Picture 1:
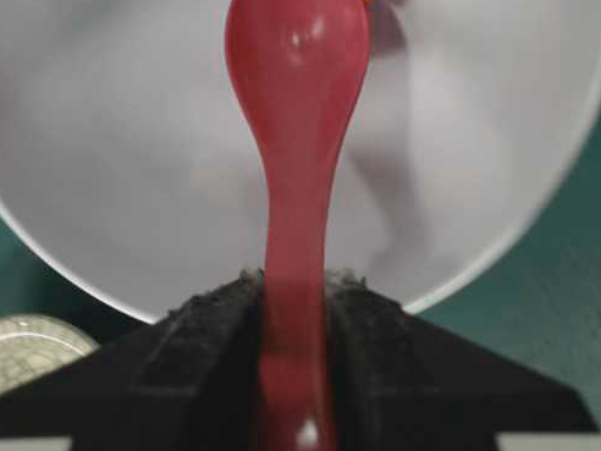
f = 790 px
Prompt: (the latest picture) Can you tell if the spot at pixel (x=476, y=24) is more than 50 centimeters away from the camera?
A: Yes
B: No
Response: B

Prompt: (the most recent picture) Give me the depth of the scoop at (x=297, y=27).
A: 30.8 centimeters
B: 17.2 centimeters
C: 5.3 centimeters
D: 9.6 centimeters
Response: B

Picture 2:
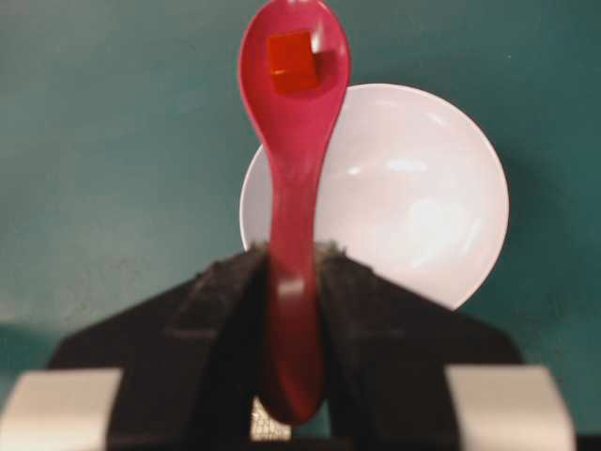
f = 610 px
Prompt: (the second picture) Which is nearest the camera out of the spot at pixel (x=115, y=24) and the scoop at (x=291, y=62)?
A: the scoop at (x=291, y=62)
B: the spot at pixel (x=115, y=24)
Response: A

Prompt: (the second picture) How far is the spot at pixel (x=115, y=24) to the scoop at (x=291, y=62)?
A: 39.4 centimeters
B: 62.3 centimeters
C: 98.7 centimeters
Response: A

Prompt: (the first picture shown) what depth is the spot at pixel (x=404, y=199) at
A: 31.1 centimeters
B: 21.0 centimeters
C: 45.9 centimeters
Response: B

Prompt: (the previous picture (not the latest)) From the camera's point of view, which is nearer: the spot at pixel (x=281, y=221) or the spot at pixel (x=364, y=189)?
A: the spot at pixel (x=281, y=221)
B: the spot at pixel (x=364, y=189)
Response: A

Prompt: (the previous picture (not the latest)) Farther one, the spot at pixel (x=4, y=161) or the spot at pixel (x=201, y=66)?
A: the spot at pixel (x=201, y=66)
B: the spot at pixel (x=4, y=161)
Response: A

